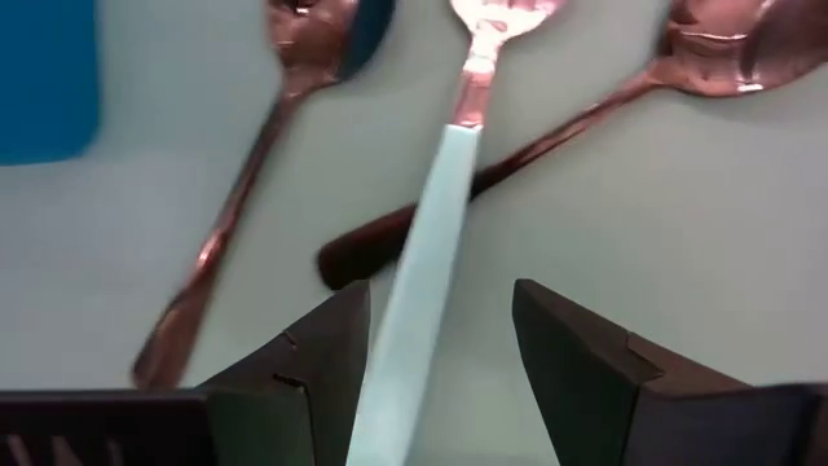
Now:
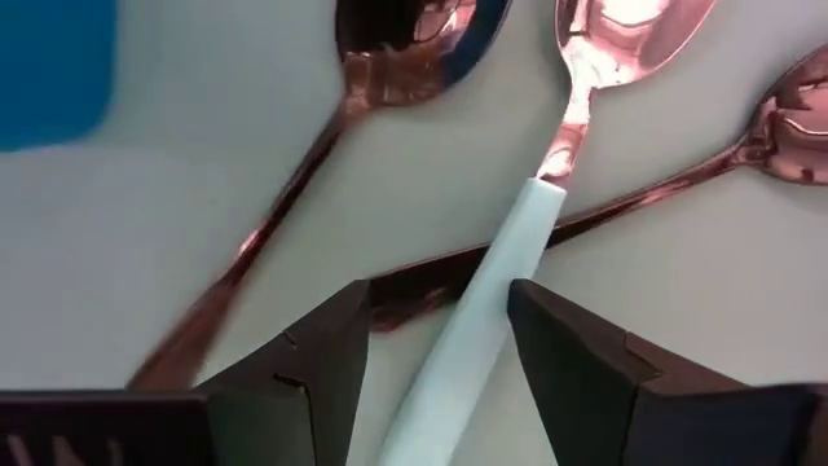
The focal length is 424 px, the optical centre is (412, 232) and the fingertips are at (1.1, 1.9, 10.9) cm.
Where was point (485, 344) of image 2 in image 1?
[429, 299]
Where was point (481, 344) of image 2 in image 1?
[425, 300]
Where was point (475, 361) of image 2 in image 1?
[422, 320]
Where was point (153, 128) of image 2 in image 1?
[138, 135]
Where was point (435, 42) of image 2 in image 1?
[342, 21]
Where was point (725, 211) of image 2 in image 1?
[650, 133]
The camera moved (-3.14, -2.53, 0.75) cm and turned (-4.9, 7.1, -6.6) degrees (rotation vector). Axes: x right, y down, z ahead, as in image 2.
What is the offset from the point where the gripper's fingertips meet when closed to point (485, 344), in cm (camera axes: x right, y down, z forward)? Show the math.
In image 1: (429, 299)
Lens distortion: small
Without the rotation = (429, 299) rotated by (4.9, -7.1, 6.6) degrees = (371, 261)
Parallax in x = 371 - 485 = -114 px
Pixels from centre = 371 - 412 = -41 px
Depth = (focal length · move right - pixels from centre · move ahead) / parallax = (424 · (-3.14) - (-41) · 0.75) / (-114) = (-1331.36 - (-30.75)) / (-114) = -1300.61 / (-114) = 11.4 cm
Right of the camera = (x - centre x) · depth / focal length = (485 - 412) · 11.4 / 424 = 2.0 cm
Down from the camera = (y - centre y) · depth / focal length = (344 - 232) · 11.4 / 424 = 3.0 cm
Offset = (right, down, depth) - fingertips = (2.0, 3.0, 11.4) - (1.1, 1.9, 10.9) = (0.9, 1.1, 0.5) cm
If I closed now, would that point be between the fingertips? maybe
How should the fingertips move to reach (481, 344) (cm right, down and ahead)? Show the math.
In image 1: (425, 300)
Lens distortion: small
Without the rotation = (425, 300) rotated by (4.9, -7.1, 6.6) degrees = (367, 262)
Parallax in x = 367 - 481 = -114 px
Pixels from centre = 367 - 412 = -45 px
Depth = (focal length · move right - pixels from centre · move ahead) / parallax = (424 · (-3.14) - (-45) · 0.75) / (-114) = (-1331.36 - (-33.75)) / (-114) = -1297.61 / (-114) = 11.4 cm
Right of the camera = (x - centre x) · depth / focal length = (481 - 412) · 11.4 / 424 = 1.9 cm
Down from the camera = (y - centre y) · depth / focal length = (344 - 232) · 11.4 / 424 = 3.0 cm
Offset = (right, down, depth) - fingertips = (1.9, 3.0, 11.4) - (1.1, 1.9, 10.9) = (0.8, 1.1, 0.5) cm
If I closed now, would that point be between the fingertips? maybe
